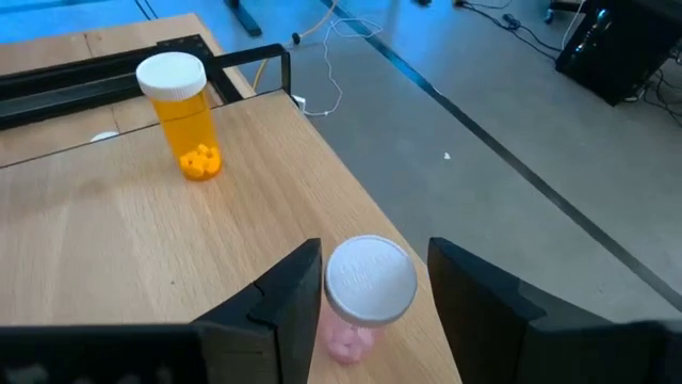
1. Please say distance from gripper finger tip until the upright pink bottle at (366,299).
2.0 cm
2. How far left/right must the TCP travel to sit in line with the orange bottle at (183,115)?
8.3 cm to the left
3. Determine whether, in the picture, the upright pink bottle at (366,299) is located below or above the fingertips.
below
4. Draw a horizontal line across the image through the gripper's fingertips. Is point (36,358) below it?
yes
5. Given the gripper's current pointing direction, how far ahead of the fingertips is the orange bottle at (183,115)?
5.8 cm
